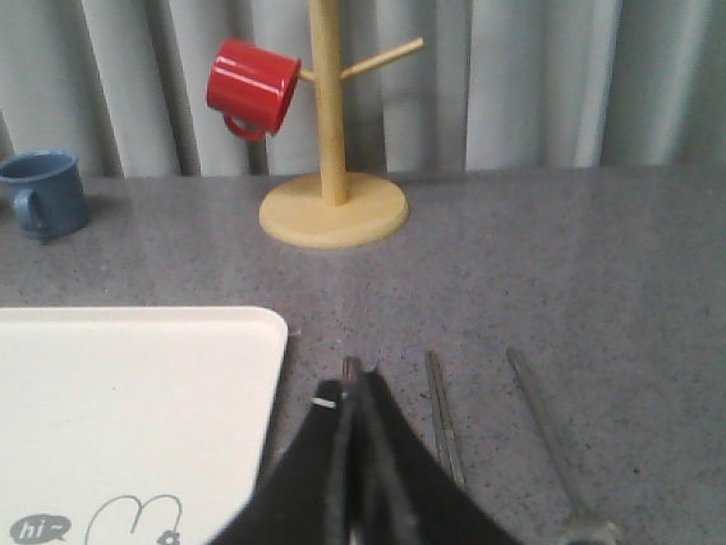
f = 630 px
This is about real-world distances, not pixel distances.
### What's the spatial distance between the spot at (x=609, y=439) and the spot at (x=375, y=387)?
0.313 meters

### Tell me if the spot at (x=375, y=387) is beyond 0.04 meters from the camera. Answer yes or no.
Yes

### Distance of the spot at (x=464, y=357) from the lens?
0.441 meters

